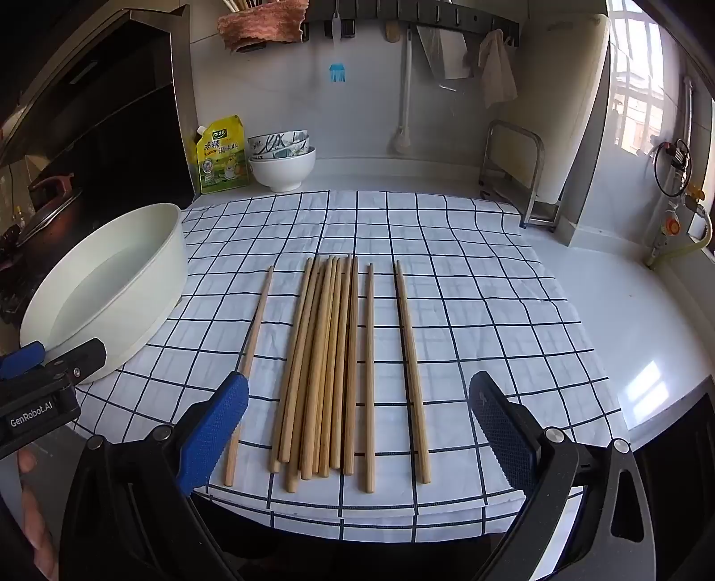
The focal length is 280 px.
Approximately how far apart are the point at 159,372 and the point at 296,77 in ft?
1.91

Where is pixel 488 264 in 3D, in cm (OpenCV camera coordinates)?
(16.5, -5.2, 32.1)

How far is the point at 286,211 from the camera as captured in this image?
1.361ft

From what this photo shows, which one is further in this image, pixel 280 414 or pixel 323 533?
pixel 280 414

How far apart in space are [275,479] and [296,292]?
0.18 metres

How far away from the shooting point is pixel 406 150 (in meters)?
0.53

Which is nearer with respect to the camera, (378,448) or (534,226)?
(378,448)

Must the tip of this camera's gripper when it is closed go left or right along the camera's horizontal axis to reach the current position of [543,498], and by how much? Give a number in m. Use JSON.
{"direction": "right", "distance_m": 0.041}

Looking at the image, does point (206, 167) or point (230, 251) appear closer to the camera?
point (230, 251)

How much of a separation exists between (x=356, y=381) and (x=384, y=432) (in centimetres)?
4.7

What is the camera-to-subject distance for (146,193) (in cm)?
49.3

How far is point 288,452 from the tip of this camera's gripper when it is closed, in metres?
0.08

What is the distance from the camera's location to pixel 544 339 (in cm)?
23.2

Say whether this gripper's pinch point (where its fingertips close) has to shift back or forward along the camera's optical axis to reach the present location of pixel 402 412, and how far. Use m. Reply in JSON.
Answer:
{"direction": "forward", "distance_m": 0.060}

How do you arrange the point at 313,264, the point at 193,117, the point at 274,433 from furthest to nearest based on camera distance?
the point at 193,117 → the point at 313,264 → the point at 274,433

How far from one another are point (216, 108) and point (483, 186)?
2.128 feet

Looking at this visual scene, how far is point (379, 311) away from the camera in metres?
0.27

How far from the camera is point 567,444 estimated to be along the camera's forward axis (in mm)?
55

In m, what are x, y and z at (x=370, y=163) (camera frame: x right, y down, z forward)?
(0.025, -0.313, 0.554)

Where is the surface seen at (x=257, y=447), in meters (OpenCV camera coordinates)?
(-0.072, 0.101, 0.167)

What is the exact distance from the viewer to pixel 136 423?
0.533ft

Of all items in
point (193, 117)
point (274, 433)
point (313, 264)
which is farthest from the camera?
point (193, 117)

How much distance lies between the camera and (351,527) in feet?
0.44

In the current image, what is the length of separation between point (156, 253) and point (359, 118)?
1.602ft

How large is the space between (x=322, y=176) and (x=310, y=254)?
0.32m

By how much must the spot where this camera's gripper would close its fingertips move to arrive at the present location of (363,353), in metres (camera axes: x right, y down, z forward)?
(0.003, 0.004, 0.099)

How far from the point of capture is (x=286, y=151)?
1.399 ft
